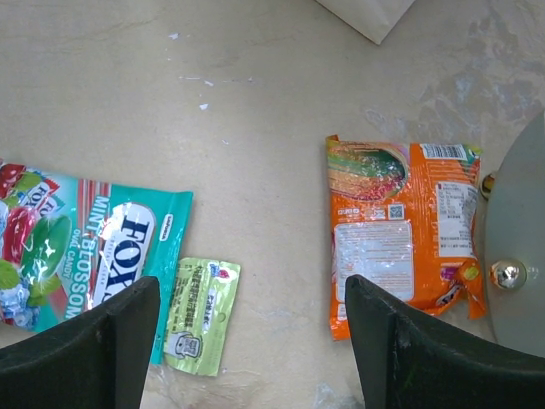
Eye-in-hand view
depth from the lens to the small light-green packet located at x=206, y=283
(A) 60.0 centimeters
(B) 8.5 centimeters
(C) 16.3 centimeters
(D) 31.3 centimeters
(D) 31.3 centimeters
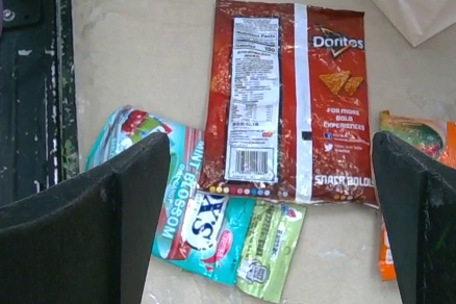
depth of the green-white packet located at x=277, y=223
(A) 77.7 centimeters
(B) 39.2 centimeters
(B) 39.2 centimeters
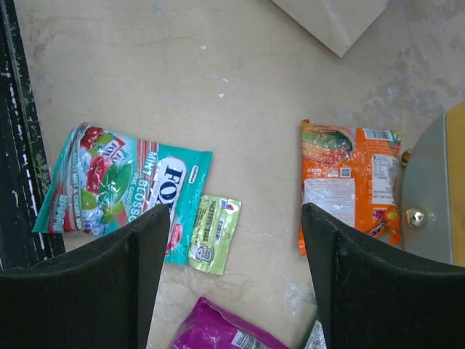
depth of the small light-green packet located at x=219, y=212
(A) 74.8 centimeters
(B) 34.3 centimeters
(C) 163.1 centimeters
(B) 34.3 centimeters
